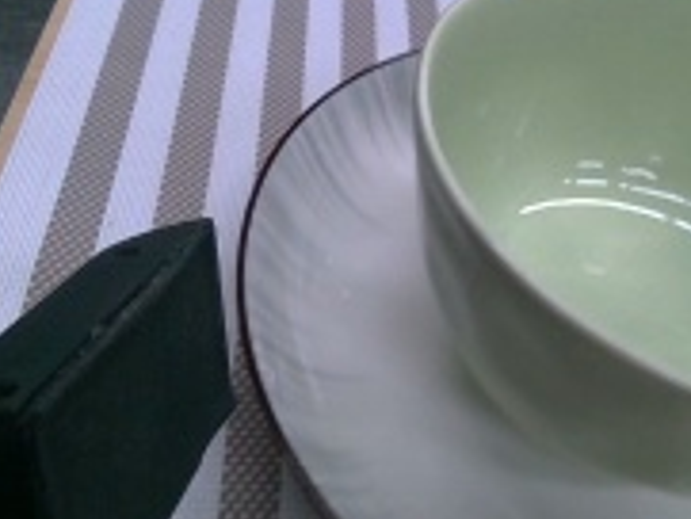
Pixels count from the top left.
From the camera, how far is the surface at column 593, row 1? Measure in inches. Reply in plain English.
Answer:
Relative to the camera, the surface at column 593, row 1 sits at a depth of 7.1 inches.
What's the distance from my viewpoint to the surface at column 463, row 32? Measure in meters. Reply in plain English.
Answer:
The camera sees the surface at column 463, row 32 at a depth of 0.161 meters.
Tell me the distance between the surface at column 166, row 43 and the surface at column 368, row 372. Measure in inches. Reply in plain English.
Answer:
Between the surface at column 166, row 43 and the surface at column 368, row 372, the distance is 5.2 inches.
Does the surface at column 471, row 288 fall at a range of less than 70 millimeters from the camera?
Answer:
No
